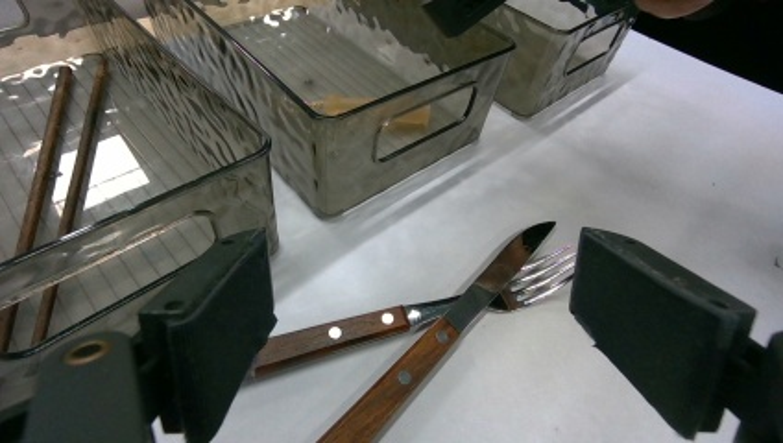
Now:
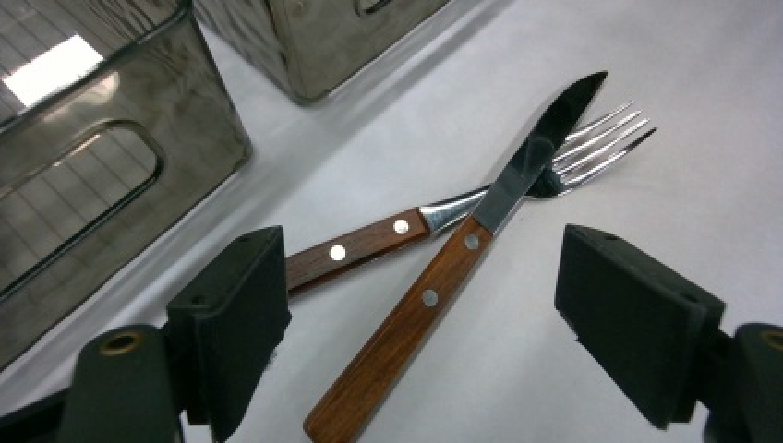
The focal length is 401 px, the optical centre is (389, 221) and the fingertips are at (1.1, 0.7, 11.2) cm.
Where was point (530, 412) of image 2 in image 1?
out of view
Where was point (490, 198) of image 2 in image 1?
[460, 305]
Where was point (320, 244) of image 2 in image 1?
[321, 324]
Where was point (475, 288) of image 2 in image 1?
[442, 377]
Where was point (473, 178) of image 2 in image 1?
[448, 289]
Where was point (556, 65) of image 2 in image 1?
[518, 213]
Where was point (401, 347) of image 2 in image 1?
[376, 416]
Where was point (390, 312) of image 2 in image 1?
[371, 386]
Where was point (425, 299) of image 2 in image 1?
[400, 378]
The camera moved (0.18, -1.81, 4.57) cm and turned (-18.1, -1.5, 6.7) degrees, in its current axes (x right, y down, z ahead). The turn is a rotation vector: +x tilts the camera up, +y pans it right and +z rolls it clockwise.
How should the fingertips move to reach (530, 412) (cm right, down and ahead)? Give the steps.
Match in image 1: out of view, so can't triangulate
Estimated depth ≈ 14.2 cm
Right of the camera ≈ 5.1 cm
Down from the camera ≈ 6.9 cm
Offset = (right, down, depth) - fingertips = (5.1, 6.9, 14.2) - (1.1, 0.7, 11.2) = (4.0, 6.2, 3.0) cm
Between the fingers? no
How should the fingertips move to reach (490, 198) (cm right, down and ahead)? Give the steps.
Match in image 1: (460, 305)
Lens distortion: small
Without the rotation = (460, 305) rotated by (18.1, 1.5, -6.7) degrees = (472, 168)
Shift in y = 168 - 198 = -30 px
Pixels from centre = 168 - 221 = -53 px
Depth = (focal length * move down - pixels from centre * move ahead) / shift = (401 * (-1.81) - (-53) * 4.57) / (-30) = (-725.81 - (-242.21)) / (-30) = -483.6 / (-30) = 16.1 cm
Right of the camera = (x - centre x) * depth / focal length = (490 - 389) * 16.1 / 401 = 4.1 cm
Down from the camera = (y - centre y) * depth / focal length = (198 - 221) * 16.1 / 401 = -0.9 cm
Offset = (right, down, depth) - fingertips = (4.1, -0.9, 16.1) - (1.1, 0.7, 11.2) = (3.0, -1.6, 4.9) cm
Between the fingers? no
